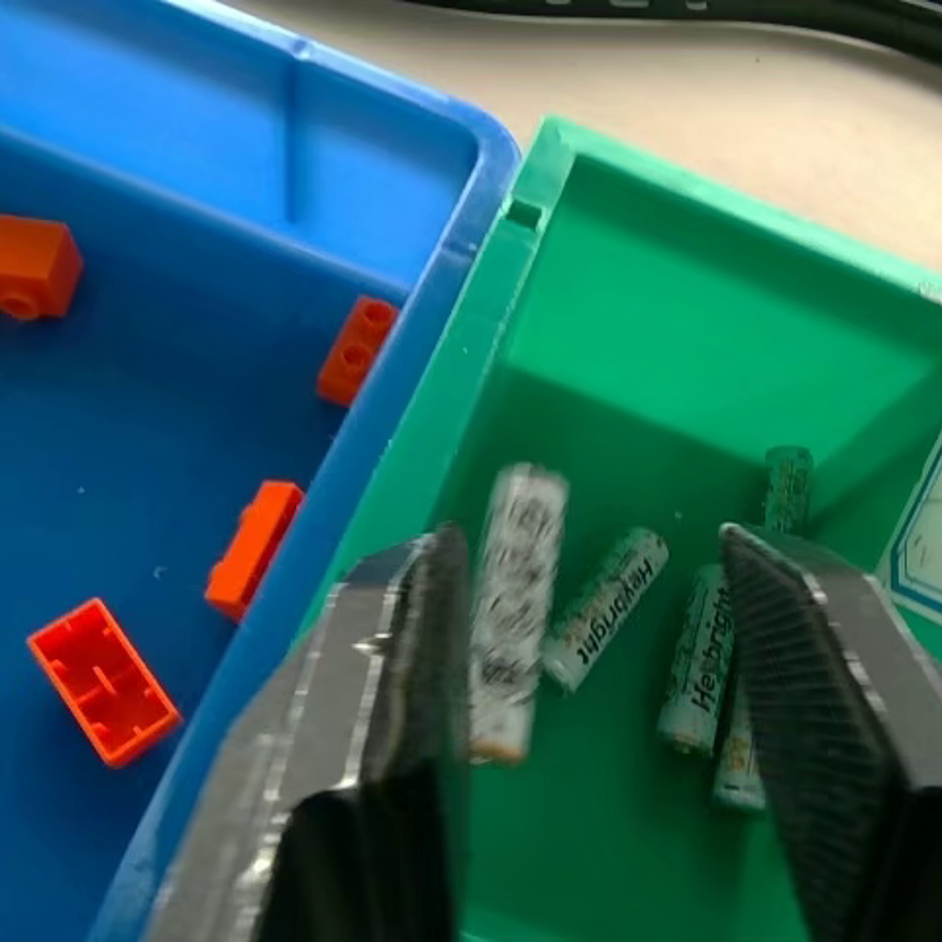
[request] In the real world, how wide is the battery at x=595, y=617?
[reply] The battery at x=595, y=617: about 1.3 cm.
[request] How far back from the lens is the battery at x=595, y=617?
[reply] 19.3 cm, roughly.
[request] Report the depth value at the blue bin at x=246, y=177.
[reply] That's 22.1 cm.
